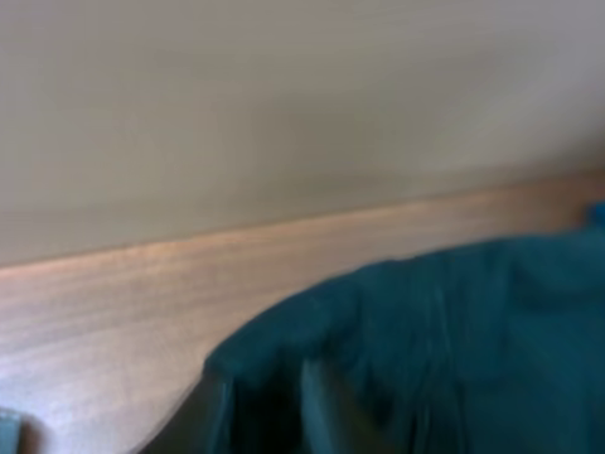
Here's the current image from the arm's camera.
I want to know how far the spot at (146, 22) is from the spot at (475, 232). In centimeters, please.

I get 50 centimeters.

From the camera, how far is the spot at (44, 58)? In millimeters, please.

Its depth is about 253 millimeters.

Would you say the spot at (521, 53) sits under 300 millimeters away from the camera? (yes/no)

no

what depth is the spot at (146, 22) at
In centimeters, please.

Around 26 centimeters.

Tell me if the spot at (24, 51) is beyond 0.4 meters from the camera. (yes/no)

no

